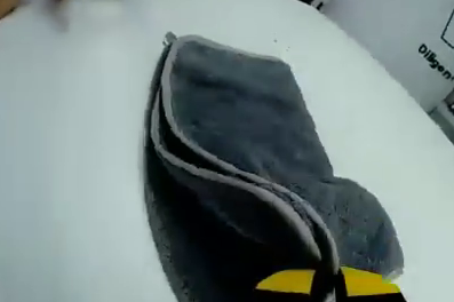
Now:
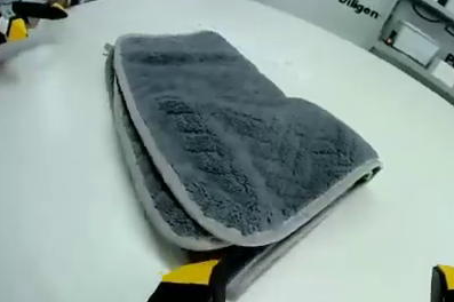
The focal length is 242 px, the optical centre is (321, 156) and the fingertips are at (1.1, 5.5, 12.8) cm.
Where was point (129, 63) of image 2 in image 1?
[180, 78]
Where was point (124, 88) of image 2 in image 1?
[166, 107]
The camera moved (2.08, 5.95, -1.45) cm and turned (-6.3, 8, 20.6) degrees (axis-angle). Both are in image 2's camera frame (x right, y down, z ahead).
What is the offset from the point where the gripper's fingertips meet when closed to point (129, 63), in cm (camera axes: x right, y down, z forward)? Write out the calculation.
Same point in image 1: (180, 78)
Lens distortion: too large to triangulate
Depth: about 17.8 cm
Right of the camera: about -20.0 cm
Down from the camera: about -9.7 cm
From the fingertips = (right, down, depth) - fingertips = (-20.0, -9.7, 17.8) - (1.1, 5.5, 12.8) = (-21.1, -15.2, 5.0) cm
Between the fingers? no
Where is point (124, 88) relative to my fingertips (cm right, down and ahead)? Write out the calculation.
Same point in image 1: (166, 107)
Lens distortion: too large to triangulate
Depth: about 15.3 cm
Right of the camera: about -17.4 cm
Down from the camera: about -6.0 cm
From the fingertips = (right, down, depth) - fingertips = (-17.4, -6.0, 15.3) - (1.1, 5.5, 12.8) = (-18.5, -11.5, 2.5) cm
Between the fingers? no
